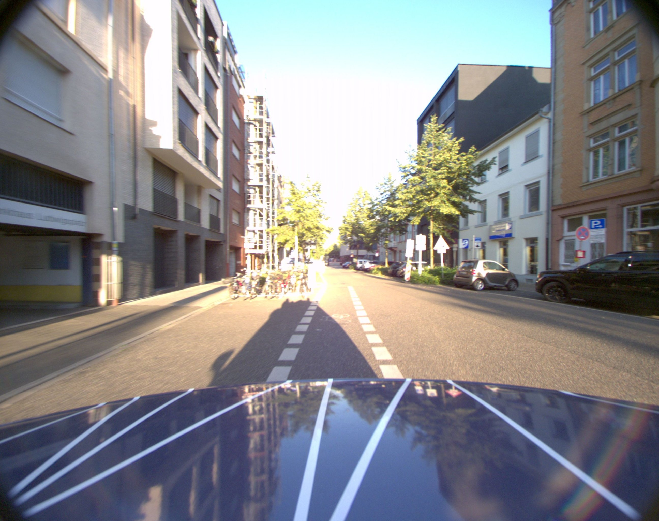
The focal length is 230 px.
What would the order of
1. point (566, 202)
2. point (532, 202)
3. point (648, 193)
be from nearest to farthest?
point (648, 193) → point (566, 202) → point (532, 202)

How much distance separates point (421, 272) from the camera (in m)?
16.6

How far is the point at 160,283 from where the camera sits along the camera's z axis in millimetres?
10789

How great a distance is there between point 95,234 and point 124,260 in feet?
4.38

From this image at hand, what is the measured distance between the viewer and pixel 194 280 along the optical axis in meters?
13.2

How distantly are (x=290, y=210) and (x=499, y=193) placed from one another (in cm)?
1530

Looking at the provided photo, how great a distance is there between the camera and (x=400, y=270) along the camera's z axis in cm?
1923

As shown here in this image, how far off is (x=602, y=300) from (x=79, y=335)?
13.6 meters

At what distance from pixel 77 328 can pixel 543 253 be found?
2050 centimetres

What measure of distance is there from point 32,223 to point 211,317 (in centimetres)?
455

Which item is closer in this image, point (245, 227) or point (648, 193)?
point (648, 193)

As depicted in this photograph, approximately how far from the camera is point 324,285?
14935mm

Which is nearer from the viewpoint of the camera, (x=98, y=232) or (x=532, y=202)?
(x=98, y=232)

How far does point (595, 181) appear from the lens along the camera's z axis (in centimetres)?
1133

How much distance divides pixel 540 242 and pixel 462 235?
7575 mm

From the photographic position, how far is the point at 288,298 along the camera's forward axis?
31.8 feet

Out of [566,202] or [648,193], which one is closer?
[648,193]

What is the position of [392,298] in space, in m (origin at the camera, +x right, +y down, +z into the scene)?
(2.53, 1.43, 9.48)

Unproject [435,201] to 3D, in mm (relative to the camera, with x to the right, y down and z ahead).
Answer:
(7000, -4105, 15489)

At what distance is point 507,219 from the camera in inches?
640

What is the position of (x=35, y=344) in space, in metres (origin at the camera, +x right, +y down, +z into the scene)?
(-5.74, 1.58, 4.49)

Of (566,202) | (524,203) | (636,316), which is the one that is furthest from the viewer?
(524,203)

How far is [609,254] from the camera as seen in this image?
10.6 meters
